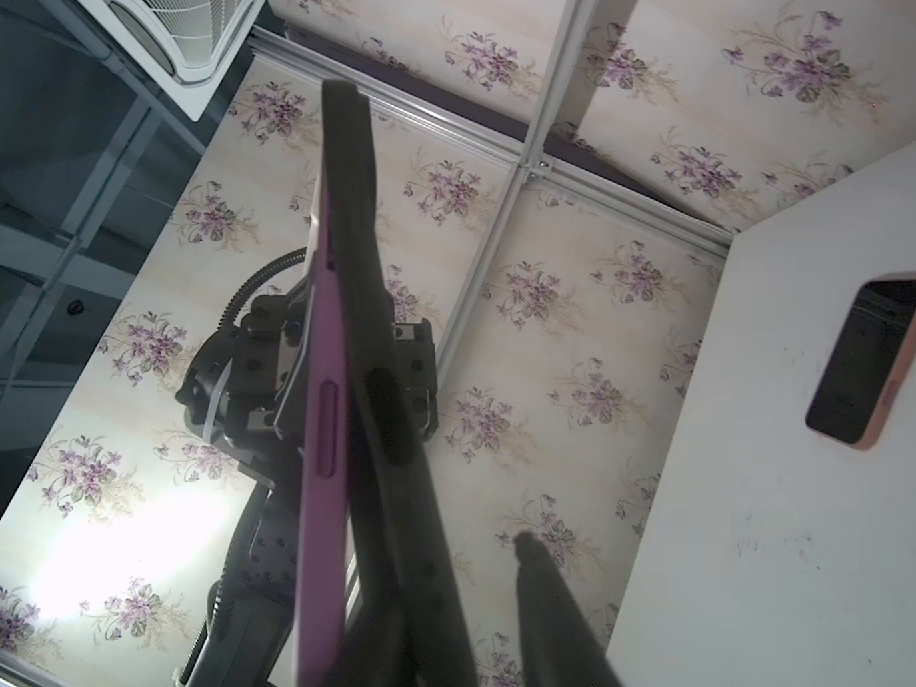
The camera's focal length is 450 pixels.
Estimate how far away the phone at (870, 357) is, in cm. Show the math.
Actual size: about 15.2 cm
Edges: (836, 439), (906, 275)
Apparent size = sqrt((906 - 836)^2 + (439 - 275)^2) = 178 px
Depth = focal length * actual size / apparent size = 450 * 15.2 / 178 = 38.4 cm
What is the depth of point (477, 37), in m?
0.711
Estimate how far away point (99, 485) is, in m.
0.731
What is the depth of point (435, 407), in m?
0.240
